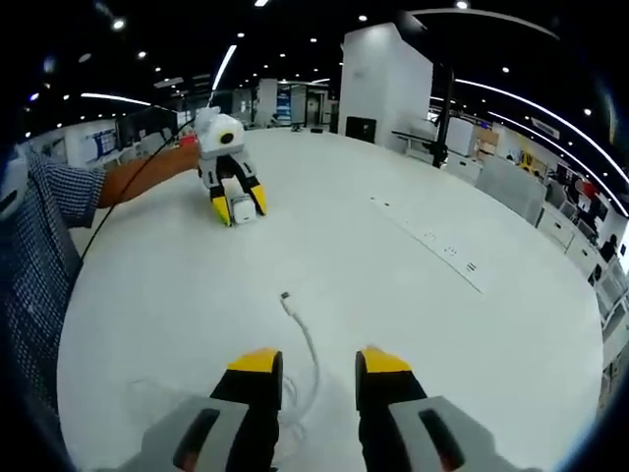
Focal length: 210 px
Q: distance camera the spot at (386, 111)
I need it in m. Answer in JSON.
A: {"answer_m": 2.165}
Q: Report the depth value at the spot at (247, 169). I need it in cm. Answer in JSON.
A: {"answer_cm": 32.2}
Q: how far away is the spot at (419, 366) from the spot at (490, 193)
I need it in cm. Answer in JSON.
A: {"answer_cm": 132.8}
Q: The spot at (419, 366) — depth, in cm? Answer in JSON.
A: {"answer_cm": 14.7}
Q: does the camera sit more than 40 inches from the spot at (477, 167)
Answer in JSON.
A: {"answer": true}
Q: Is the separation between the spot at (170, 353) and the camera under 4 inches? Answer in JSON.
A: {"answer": false}
